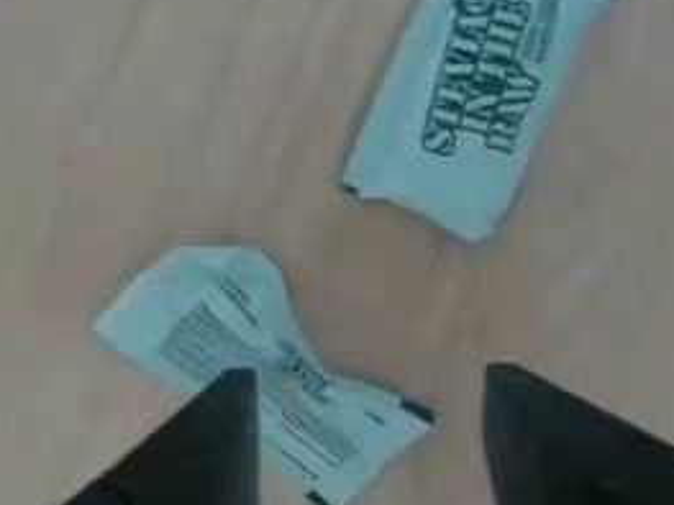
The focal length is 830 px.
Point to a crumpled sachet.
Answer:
(262, 375)

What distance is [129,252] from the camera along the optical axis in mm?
155

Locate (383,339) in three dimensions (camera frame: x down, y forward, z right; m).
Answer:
(0.017, 0.161, 0.009)

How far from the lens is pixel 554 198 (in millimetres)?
160

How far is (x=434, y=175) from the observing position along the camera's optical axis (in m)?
0.15

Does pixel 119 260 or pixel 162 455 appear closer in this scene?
pixel 162 455

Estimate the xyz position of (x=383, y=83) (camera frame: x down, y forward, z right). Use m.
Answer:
(-0.031, 0.154, 0.008)

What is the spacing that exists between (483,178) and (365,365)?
0.04m

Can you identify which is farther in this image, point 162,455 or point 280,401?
point 280,401

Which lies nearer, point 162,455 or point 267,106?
point 162,455

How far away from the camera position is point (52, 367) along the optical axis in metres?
0.16

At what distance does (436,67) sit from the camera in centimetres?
15.3

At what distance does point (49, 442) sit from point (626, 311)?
0.377 feet

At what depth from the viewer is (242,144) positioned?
0.506ft

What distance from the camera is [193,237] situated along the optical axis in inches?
6.14

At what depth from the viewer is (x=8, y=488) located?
6.29 inches

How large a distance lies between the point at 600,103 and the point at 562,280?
0.03 m

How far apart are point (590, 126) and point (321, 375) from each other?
0.227 feet
